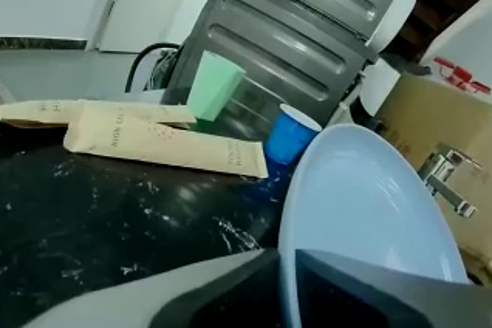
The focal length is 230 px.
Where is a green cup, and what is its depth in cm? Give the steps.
Position in the image: (217, 78)
Endpoints: (194, 80), (231, 95)
Span in the image = √((231 - 194)² + (95 - 80)²) = 40 px
Real span ≈ 5.9 cm
Distance from the camera = focal length · real span / span in the image = 230 · 5.9 / 40 = 33.9 cm
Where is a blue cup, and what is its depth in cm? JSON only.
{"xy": [296, 130], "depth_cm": 33.6}
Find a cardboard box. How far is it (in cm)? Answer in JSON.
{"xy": [485, 135], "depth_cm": 38.0}
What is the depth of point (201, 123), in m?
0.332
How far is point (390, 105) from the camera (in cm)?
80.0
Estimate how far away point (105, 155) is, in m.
0.165
